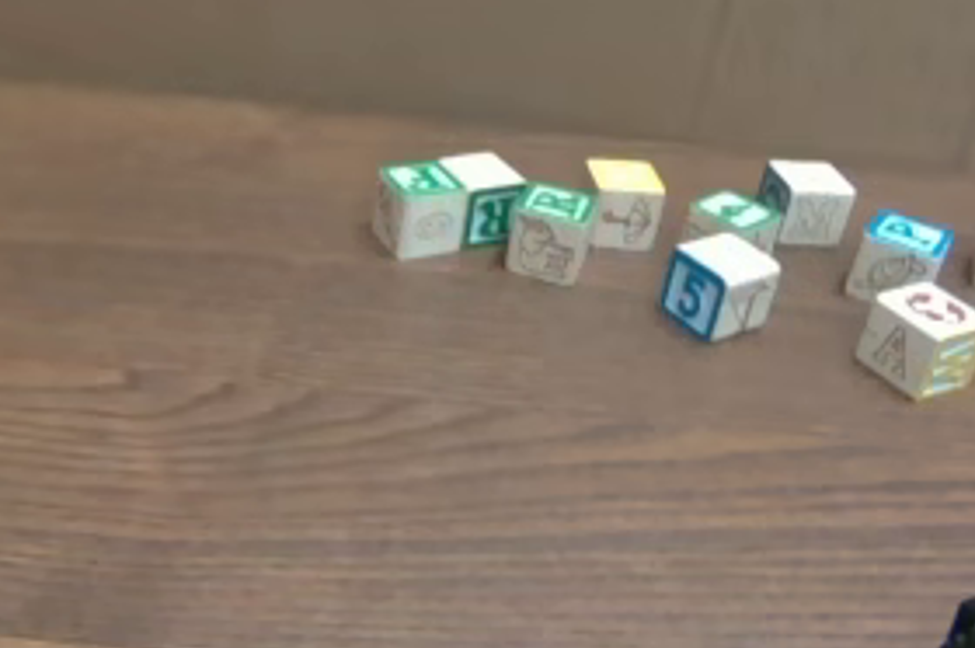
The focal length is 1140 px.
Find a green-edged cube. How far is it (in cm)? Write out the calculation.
Location: (548, 245)
Edges: (543, 278), (558, 189)
Size in the image = sqrt((558 - 543)^2 + (278 - 189)^2) = 90 px
Real size: about 3.8 cm
Distance = focal length * real size / size in the image = 1140 * 3.8 / 90 = 48.1 cm
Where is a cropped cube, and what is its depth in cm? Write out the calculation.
Location: (719, 294)
Edges: (668, 272), (772, 303)
Size in the image = sqrt((772 - 668)^2 + (303 - 272)^2) = 109 px
Real size: about 4.2 cm
Distance = focal length * real size / size in the image = 1140 * 4.2 / 109 = 43.9 cm
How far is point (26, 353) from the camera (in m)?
0.409
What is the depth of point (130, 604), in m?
0.312
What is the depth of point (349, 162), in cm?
56.6
